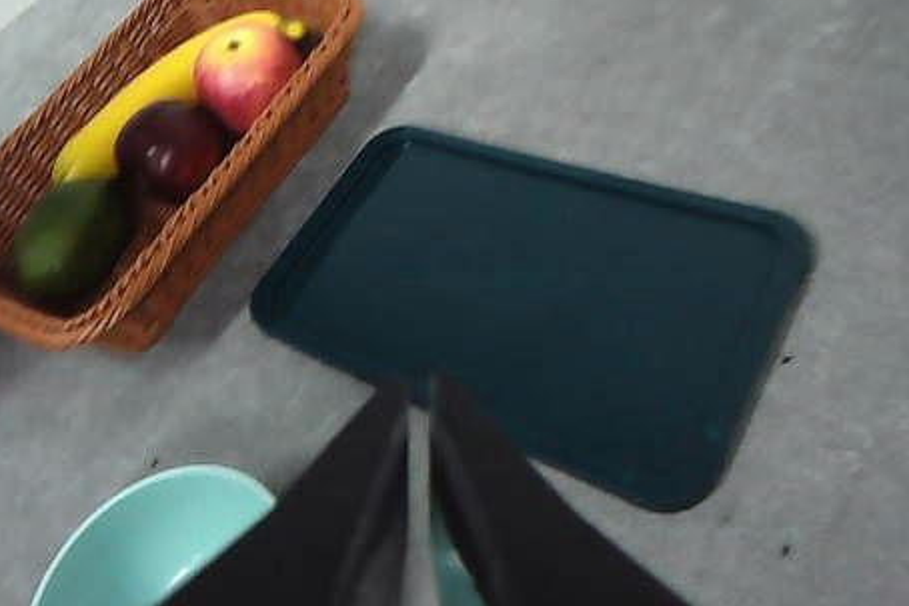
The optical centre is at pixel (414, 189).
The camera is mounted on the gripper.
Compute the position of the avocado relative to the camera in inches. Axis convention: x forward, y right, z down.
20.5, -7.7, 1.0
